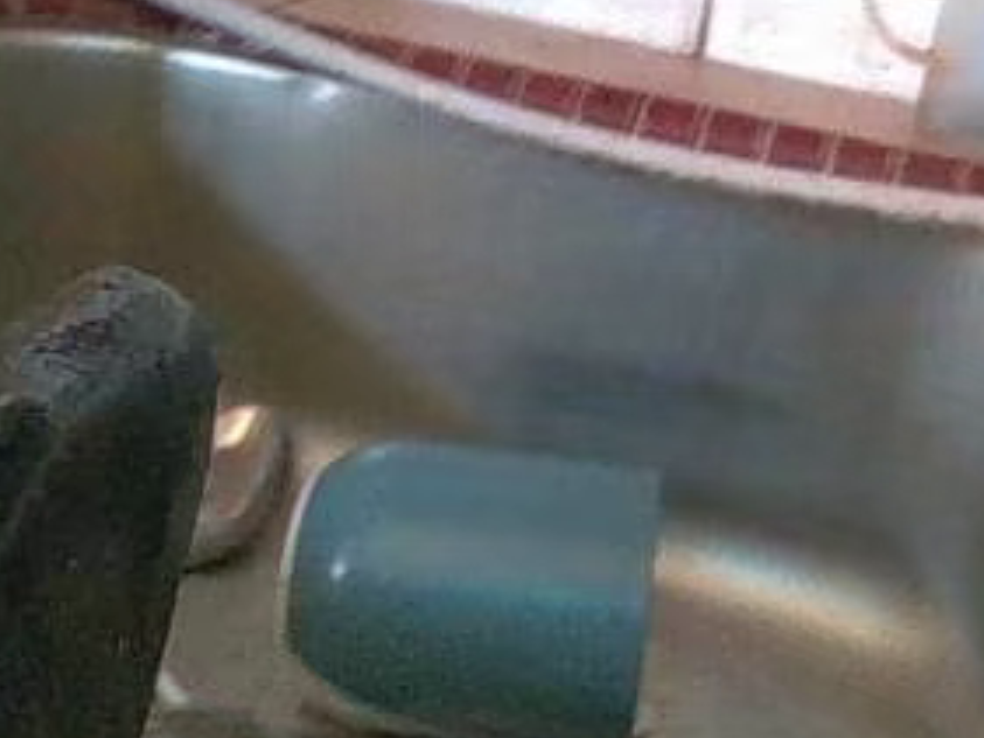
Q: In this image, is the blue cup narrower than 200 millimeters?
Options: No | Yes
A: Yes
Q: Depth to the blue cup, please.
Options: 185 millimeters | 352 millimeters | 670 millimeters
A: 352 millimeters
